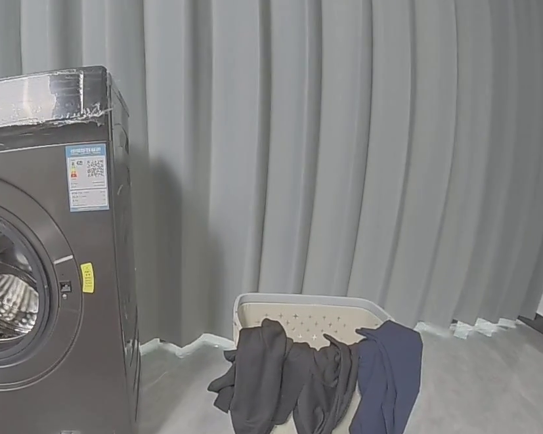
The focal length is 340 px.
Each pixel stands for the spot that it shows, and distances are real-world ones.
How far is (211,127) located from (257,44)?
1.012ft

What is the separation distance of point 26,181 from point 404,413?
0.854 m

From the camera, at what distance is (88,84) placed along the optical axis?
500 millimetres

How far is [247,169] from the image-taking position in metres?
1.171

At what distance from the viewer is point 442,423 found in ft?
2.991

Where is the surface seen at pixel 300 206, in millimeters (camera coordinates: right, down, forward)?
(100, -37, 1238)

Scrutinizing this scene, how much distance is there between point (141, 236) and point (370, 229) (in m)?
0.879

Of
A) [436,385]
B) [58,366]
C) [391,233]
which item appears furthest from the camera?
[391,233]

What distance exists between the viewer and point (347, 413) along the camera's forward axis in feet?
2.163

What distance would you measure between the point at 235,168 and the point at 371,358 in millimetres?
763

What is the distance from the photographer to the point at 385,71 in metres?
1.328

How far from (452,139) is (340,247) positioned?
65.2cm

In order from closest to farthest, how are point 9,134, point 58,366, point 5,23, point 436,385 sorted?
point 9,134 < point 58,366 < point 5,23 < point 436,385

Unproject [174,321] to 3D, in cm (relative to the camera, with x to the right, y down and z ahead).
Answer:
(-34.3, 37.2, 116.6)

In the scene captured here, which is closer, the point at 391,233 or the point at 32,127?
the point at 32,127

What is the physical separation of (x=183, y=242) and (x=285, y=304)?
426mm

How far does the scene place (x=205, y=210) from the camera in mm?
1200

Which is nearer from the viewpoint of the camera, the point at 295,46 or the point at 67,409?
the point at 67,409

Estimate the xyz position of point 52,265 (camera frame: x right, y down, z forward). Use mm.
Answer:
(-380, 69, 518)

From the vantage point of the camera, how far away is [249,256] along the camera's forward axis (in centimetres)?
120.6

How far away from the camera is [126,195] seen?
2.430 feet

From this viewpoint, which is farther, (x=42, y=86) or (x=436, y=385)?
(x=436, y=385)

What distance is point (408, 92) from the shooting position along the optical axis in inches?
51.78
